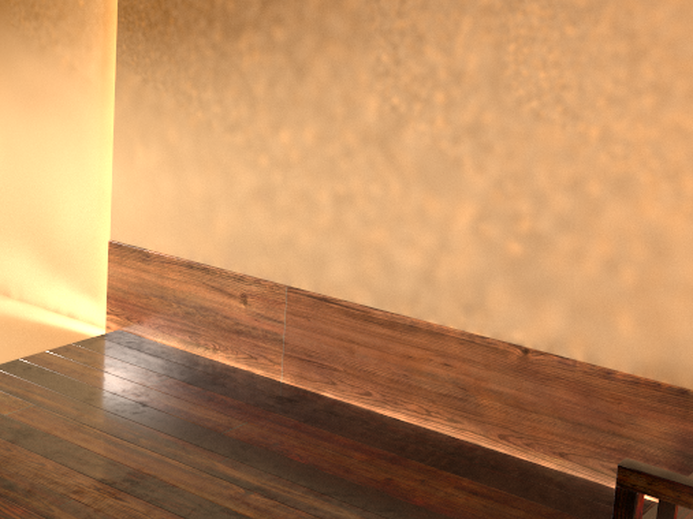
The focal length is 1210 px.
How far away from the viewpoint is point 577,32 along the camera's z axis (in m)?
3.20

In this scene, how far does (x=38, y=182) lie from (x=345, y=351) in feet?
4.95

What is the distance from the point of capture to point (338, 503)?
311 centimetres

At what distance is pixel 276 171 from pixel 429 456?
3.32ft

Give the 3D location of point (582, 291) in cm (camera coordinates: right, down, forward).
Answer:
(62, 8, 332)

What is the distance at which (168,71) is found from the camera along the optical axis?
402 centimetres

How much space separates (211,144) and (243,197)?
0.22m

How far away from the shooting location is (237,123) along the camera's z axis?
12.8 ft

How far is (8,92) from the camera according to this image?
455 cm

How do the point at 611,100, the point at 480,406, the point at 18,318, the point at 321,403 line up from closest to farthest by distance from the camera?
the point at 611,100
the point at 480,406
the point at 321,403
the point at 18,318

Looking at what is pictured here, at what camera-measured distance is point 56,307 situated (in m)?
4.60

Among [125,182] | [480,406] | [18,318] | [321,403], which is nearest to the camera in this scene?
[480,406]

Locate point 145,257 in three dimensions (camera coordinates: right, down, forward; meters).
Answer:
(-0.70, -0.01, 4.20)

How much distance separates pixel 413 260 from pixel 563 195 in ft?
1.69

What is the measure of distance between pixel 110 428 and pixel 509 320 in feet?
3.82

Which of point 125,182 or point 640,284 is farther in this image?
point 125,182

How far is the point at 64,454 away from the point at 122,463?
6.5 inches

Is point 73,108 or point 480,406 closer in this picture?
point 480,406

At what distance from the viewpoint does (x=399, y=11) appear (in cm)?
348

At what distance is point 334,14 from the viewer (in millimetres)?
3609

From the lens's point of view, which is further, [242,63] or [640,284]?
[242,63]

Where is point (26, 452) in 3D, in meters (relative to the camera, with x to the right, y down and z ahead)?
(-0.86, 0.52, 3.24)

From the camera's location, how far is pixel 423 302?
361 centimetres
